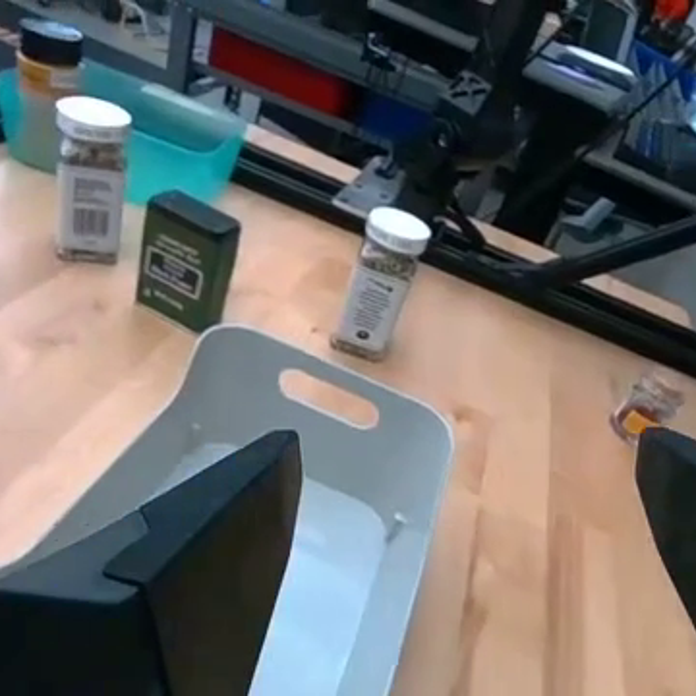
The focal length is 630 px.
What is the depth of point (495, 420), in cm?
47.9
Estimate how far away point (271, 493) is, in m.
0.094
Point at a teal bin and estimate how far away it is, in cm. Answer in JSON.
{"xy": [163, 145], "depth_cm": 51.1}
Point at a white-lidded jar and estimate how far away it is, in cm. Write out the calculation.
Position in the image: (95, 122)
Endpoints: (93, 97), (93, 260)
Size in the image = 260 − 97 = 163 px
True size ≈ 11.2 cm
Depth = focal length × true size / size in the image = 630 × 11.2 / 163 = 43.3 cm
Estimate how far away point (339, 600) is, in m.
0.312
